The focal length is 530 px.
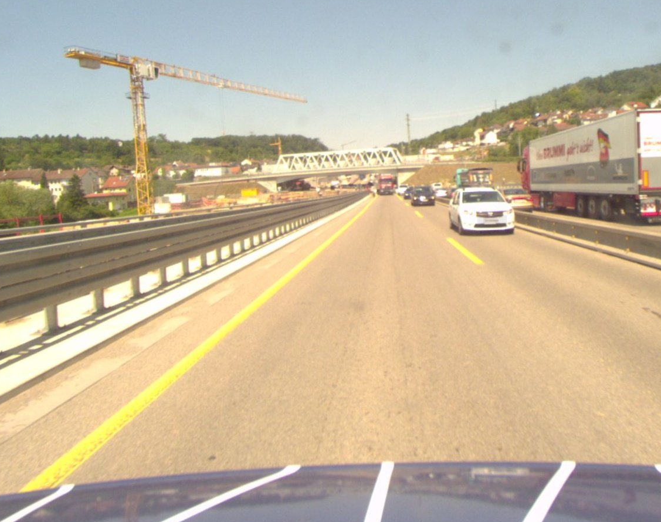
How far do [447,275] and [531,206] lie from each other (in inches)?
622

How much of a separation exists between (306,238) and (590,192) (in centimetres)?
1151

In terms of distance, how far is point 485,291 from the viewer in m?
8.37

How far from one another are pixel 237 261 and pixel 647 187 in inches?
508

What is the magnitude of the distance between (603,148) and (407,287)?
14.1 m

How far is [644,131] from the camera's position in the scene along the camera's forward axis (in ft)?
50.7

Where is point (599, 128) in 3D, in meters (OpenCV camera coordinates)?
(10.44, -5.08, 19.07)

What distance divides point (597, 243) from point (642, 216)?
7.91 meters

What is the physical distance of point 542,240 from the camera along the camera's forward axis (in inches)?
590

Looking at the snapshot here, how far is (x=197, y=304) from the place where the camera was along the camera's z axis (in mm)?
8706

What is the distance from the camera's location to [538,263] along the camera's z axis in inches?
431

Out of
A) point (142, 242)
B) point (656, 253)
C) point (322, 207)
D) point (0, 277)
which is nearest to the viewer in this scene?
point (0, 277)

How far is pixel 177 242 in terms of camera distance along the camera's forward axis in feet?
31.6

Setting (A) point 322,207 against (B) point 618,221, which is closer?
(B) point 618,221

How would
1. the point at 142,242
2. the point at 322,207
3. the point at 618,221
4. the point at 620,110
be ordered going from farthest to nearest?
1. the point at 322,207
2. the point at 618,221
3. the point at 620,110
4. the point at 142,242

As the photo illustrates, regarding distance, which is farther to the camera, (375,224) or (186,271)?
(375,224)

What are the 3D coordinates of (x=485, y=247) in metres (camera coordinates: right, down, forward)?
(4.18, -0.35, 13.81)

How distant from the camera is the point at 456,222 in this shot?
17580 millimetres

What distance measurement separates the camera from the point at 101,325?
24.1 feet

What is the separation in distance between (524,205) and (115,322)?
20.5 m

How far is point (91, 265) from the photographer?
22.7 ft

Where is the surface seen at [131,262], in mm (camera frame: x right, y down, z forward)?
(-2670, -25, 7778)

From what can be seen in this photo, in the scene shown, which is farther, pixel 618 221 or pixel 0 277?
pixel 618 221
